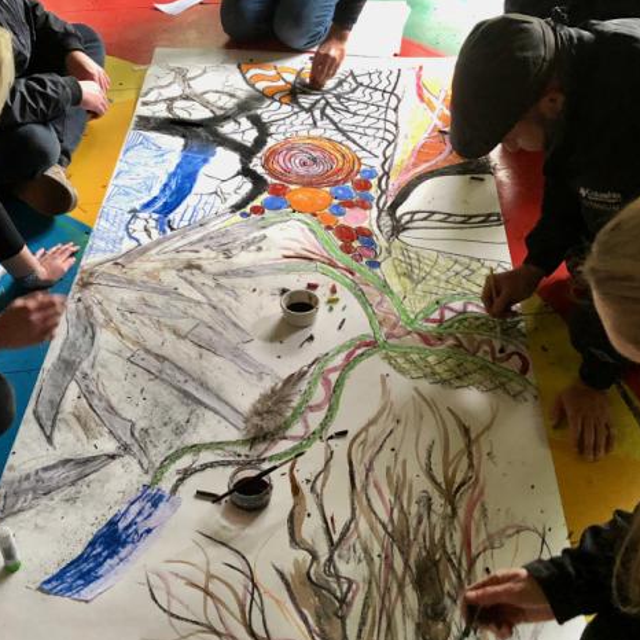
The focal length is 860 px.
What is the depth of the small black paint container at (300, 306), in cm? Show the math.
Endpoints: (299, 289), (299, 328)
True size ~ 8.9 cm
Apparent size = 328 - 289 = 39 px
Distance from the camera = focal length * true size / apparent size = 860 * 8.9 / 39 = 196.3 cm
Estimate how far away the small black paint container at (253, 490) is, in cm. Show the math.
Endpoints: (227, 490), (272, 490)
True size ~ 8.2 cm
Apparent size = 272 - 227 = 45 px
Distance from the camera = focal length * true size / apparent size = 860 * 8.2 / 45 = 156.7 cm
